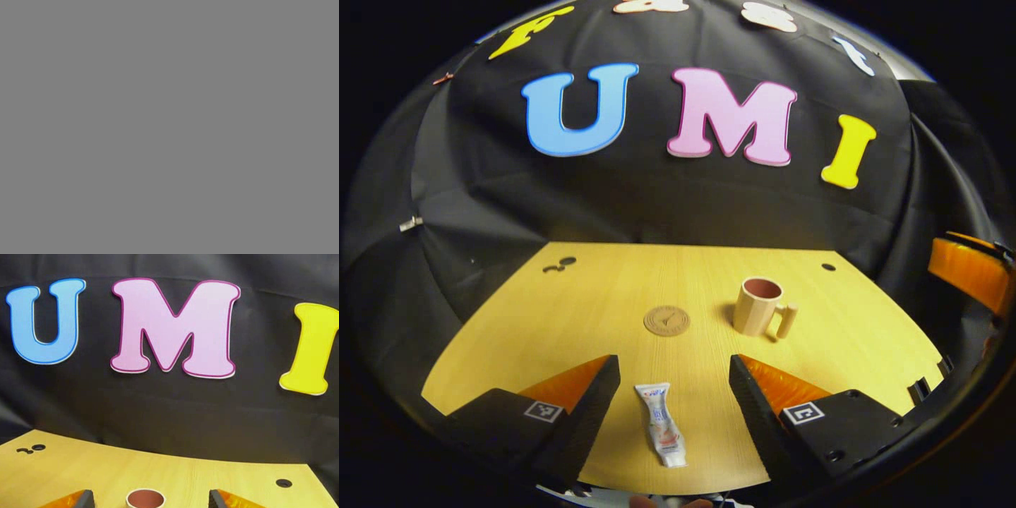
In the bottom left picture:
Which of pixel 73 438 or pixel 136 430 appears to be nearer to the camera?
pixel 136 430

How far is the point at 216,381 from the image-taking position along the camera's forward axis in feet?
2.099

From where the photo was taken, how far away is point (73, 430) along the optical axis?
81.1cm

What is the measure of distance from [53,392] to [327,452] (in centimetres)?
100.1

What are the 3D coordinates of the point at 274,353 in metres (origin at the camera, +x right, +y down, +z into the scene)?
(0.294, -0.089, 0.599)

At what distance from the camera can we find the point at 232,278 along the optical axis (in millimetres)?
569

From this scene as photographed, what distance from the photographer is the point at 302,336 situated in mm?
571

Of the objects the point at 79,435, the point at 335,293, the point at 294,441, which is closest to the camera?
the point at 335,293

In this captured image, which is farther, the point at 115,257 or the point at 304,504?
the point at 115,257

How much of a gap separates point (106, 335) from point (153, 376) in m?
0.192

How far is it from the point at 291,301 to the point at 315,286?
11.3cm

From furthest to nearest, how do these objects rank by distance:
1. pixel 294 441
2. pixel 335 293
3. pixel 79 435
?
pixel 79 435 > pixel 294 441 > pixel 335 293

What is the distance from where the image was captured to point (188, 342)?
0.622 m

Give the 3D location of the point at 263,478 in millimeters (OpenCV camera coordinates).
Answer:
(288, 321, 595)

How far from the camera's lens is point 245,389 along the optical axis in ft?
2.081

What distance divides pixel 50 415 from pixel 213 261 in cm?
82.4

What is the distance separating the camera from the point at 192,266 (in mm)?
570

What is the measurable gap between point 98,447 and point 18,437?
371mm

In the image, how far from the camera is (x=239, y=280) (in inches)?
22.38

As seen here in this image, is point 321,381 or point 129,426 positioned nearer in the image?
point 321,381

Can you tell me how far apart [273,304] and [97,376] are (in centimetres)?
56.9

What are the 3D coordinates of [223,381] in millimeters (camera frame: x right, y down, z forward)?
(151, 1, 637)

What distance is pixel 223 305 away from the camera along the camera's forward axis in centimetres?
58.8
